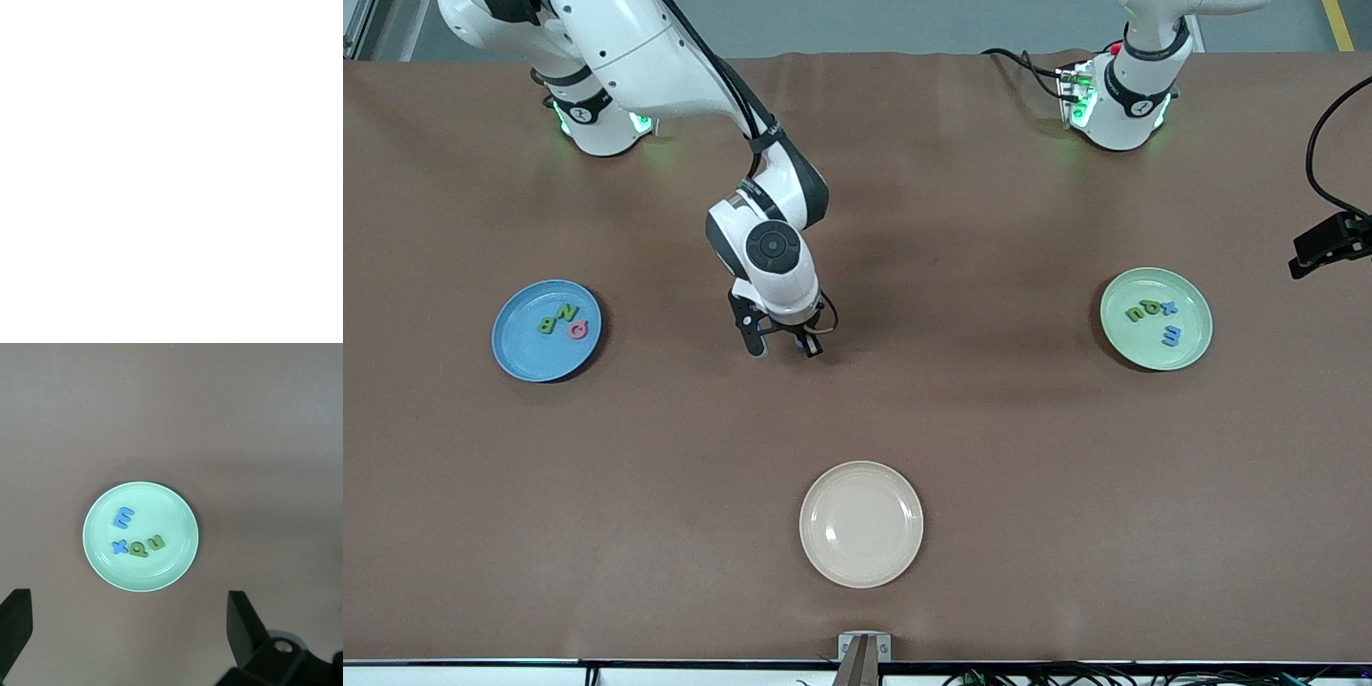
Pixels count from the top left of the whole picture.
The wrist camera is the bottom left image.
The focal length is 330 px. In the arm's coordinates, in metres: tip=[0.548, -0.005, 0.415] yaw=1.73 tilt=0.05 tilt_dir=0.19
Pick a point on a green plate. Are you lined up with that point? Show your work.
Green plate: at (164, 510)
Going straight down, the gripper lands at: (144, 487)
Gap right in the image ≈ 0.036 m
Gap up in the image ≈ -0.043 m
Image right, in the arm's axes = (cos(yaw), sin(yaw)) = (cos(1.73), sin(1.73)) = (-0.159, 0.987)
Image up, in the arm's axes = (-sin(yaw), cos(yaw)) = (-0.987, -0.159)
Move = gap right * image right + gap up * image up = 0.036 * (-0.159, 0.987) + (-0.043) * (-0.987, -0.159) = (0.037, 0.042) m
New position = tip + move = (0.548, -0.005) + (0.037, 0.042) = (0.585, 0.037) m
Distance to move = sqrt(0.037^2 + 0.042^2) = 0.056 m
Lined up (within 0.02 m)? 0.056 >= 0.02, so no
